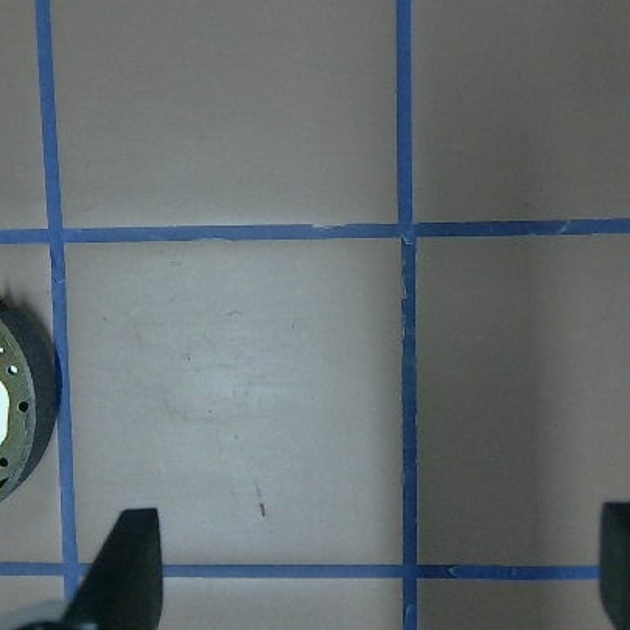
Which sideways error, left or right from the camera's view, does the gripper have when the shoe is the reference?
right

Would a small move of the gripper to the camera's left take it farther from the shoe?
no

